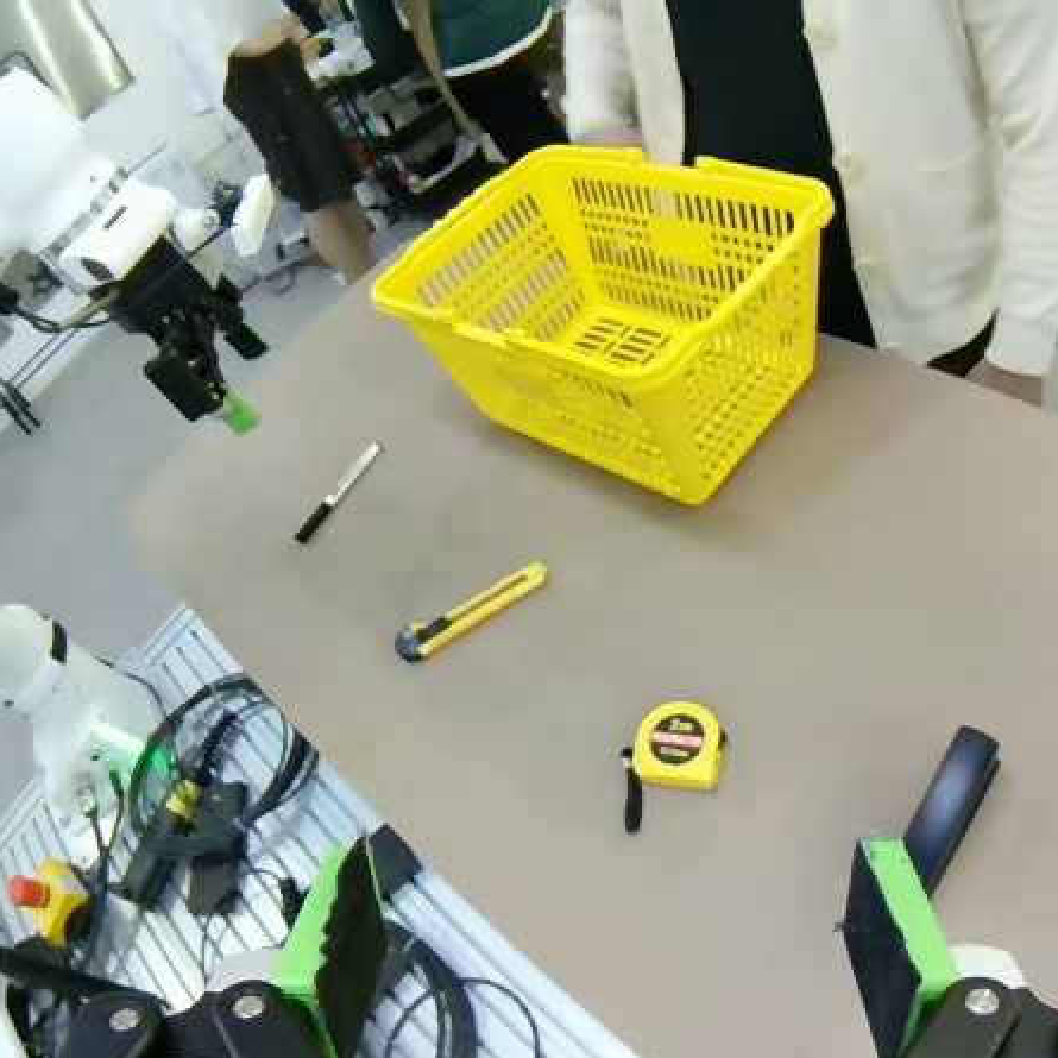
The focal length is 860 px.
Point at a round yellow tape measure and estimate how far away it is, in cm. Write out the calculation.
Location: (681, 738)
Endpoints: (628, 779), (719, 727)
Apparent span = sqrt((719 - 628)^2 + (779 - 727)^2) = 105 px
Physical span: about 7.4 cm
Depth = focal length * physical span / apparent span = 860 * 7.4 / 105 = 60.6 cm
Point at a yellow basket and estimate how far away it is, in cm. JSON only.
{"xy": [616, 303], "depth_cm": 89.2}
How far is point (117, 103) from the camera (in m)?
3.190
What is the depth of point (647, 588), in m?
0.692
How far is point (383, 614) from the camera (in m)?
0.768
